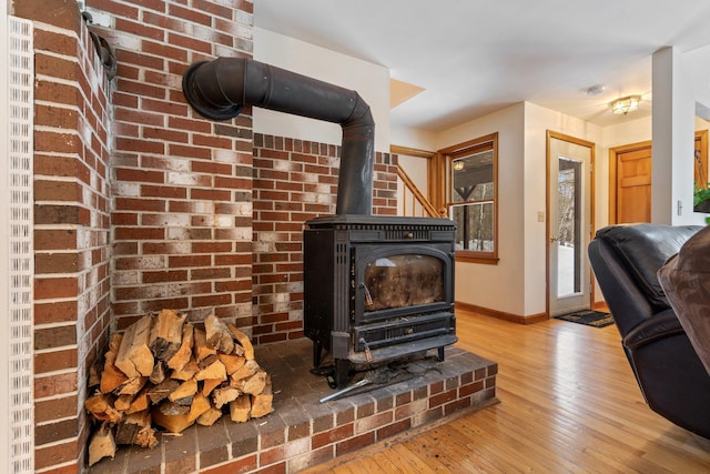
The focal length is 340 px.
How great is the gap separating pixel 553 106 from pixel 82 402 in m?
4.22

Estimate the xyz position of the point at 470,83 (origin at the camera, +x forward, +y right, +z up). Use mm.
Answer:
(3020, 1027, 1356)

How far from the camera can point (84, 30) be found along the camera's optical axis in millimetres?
1072

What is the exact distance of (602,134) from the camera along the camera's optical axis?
411 cm

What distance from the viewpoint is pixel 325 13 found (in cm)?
203

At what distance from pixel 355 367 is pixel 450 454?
0.56 meters

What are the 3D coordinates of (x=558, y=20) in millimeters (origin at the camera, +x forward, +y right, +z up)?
(2115, 1263, 1342)

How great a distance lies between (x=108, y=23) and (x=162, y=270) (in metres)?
1.07

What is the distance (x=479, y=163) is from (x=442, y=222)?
8.60 ft

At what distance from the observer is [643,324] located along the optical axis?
131 centimetres

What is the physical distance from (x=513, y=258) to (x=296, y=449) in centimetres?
302

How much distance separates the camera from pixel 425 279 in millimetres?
1787

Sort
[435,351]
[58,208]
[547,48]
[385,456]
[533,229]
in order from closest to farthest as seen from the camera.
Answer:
[58,208]
[385,456]
[435,351]
[547,48]
[533,229]

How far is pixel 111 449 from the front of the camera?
108 cm

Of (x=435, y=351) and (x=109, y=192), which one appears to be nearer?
(x=109, y=192)

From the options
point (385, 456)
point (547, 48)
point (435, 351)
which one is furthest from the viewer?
point (547, 48)

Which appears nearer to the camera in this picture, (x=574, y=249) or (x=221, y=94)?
(x=221, y=94)

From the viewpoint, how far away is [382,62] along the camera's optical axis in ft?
8.49

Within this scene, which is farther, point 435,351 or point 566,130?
point 566,130

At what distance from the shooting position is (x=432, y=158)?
4488mm

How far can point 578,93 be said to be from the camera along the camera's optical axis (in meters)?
3.21

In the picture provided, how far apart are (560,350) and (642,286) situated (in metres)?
1.57

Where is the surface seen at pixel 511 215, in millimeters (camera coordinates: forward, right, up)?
(3594, 1654, 222)
